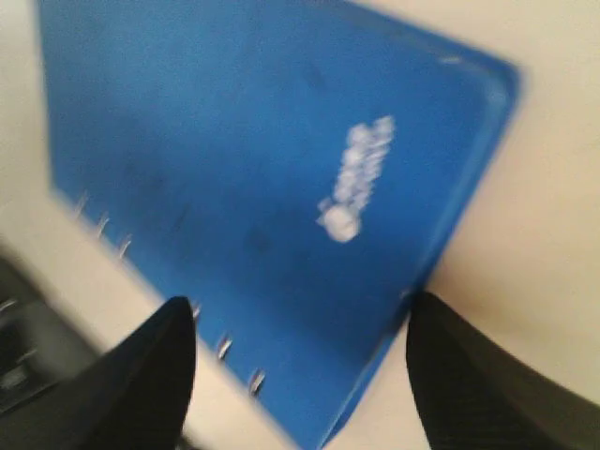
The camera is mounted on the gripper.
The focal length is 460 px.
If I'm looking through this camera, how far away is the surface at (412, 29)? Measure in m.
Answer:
Approximately 0.100 m
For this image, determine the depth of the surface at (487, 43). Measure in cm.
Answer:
Approximately 9.1 cm
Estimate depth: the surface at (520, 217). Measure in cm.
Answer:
Approximately 9.9 cm
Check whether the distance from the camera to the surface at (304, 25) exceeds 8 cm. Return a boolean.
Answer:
True
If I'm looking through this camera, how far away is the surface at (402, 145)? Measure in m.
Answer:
Approximately 0.107 m
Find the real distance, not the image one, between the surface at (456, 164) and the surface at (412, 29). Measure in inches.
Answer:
Approximately 1.2 in
